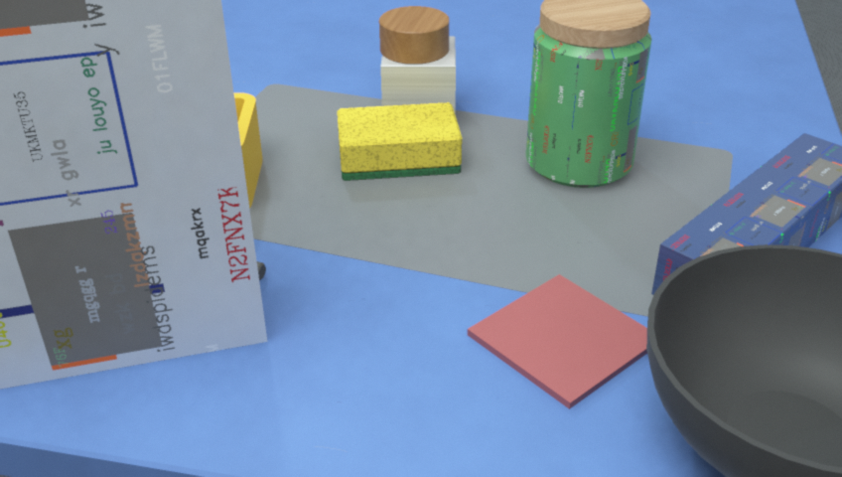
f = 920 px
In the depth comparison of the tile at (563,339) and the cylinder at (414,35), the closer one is the tile.
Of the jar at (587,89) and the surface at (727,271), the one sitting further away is the jar at (587,89).
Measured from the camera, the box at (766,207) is 21.8 in away.
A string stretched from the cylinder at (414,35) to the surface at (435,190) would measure 4.6 in.
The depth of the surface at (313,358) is 19.8 in.
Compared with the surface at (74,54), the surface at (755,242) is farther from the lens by 5.0 in.
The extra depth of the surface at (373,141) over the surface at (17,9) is 10.2 in.
